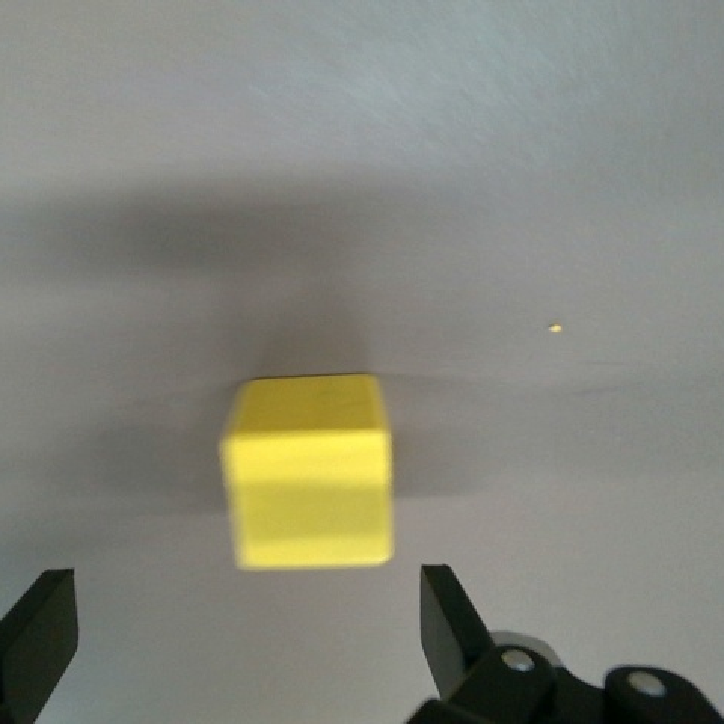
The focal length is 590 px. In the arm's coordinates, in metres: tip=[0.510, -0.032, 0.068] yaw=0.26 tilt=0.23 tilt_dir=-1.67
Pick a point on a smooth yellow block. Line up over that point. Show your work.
Smooth yellow block: pixel (305, 448)
Going straight down, the gripper lands at: (260, 517)
Error right in the image ≈ 0.015 m
Error up in the image ≈ 0.025 m
Image right, in the arm's axes = (cos(yaw), sin(yaw)) = (cos(0.26), sin(0.26)) = (0.966, 0.257)
Image up, in the arm's axes = (-sin(yaw), cos(yaw)) = (-0.257, 0.966)
Move = error right * image right + error up * image up = 0.015 * (0.966, 0.257) + 0.025 * (-0.257, 0.966) = (0.008, 0.028) m
Goal = tip + move = (0.510, -0.032) + (0.008, 0.028) = (0.518, -0.004) m
Length of the move = sqrt(0.008^2 + 0.028^2) = 0.029 m
Lined up before moving (within 0.02 m)? 0.029 >= 0.02, so no
